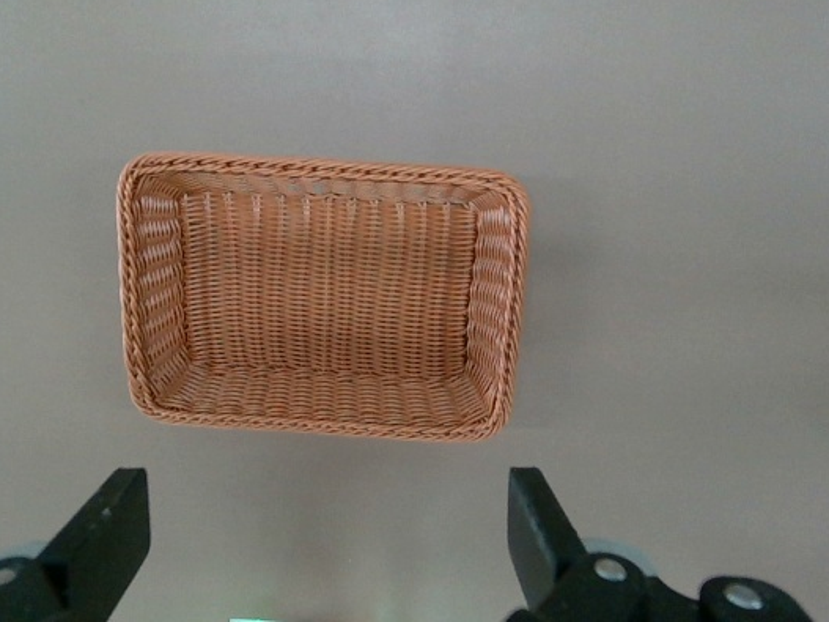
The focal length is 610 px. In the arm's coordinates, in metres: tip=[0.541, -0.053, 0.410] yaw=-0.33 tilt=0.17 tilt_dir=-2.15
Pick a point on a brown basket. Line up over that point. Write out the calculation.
Brown basket: pixel (305, 295)
Where the gripper would land: (374, 208)
Gap right in the picture ≈ -0.066 m
Gap up in the picture ≈ -0.082 m
Picture right, in the arm's axes = (cos(yaw), sin(yaw)) = (cos(-0.33), sin(-0.33)) = (0.946, -0.324)
Picture up, in the arm's axes = (-sin(yaw), cos(yaw)) = (0.324, 0.946)
Move = gap right * picture right + gap up * picture up = -0.066 * (0.946, -0.324) + (-0.082) * (0.324, 0.946) = (-0.089, -0.056) m
Target = tip + move = (0.541, -0.053) + (-0.089, -0.056) = (0.452, -0.109) m
Length of the move = sqrt((-0.089)^2 + (-0.056)^2) = 0.105 m
Lined up before moving (within 0.02 m)? 0.105 >= 0.02, so no
